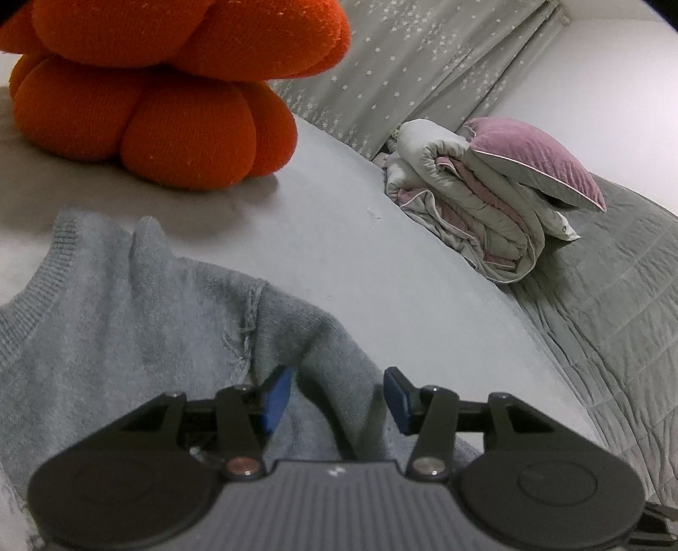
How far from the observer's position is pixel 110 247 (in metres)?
0.13

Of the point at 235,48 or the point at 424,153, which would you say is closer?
the point at 235,48

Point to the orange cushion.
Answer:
[169, 106]

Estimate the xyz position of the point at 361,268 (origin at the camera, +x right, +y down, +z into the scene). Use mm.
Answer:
(25, -32, 333)

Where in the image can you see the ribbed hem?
(21,313)

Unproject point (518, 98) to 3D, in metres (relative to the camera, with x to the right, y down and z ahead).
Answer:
(1.315, -1.451, 1.699)

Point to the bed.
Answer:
(348, 237)

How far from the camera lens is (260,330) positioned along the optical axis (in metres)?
0.16

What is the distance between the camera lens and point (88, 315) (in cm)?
10.2

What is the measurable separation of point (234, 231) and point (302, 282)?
0.221 ft

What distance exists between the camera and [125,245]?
13.4 centimetres

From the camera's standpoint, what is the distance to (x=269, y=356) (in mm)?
154

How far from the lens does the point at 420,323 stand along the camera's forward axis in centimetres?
32.5

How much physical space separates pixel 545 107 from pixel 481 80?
0.60m

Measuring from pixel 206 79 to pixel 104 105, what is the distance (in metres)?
0.09

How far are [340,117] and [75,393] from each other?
2.18m

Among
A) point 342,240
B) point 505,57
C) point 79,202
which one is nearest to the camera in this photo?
point 79,202

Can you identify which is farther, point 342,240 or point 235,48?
point 342,240

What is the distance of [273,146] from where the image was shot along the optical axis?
1.001 feet

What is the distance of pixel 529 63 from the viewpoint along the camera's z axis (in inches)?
64.50
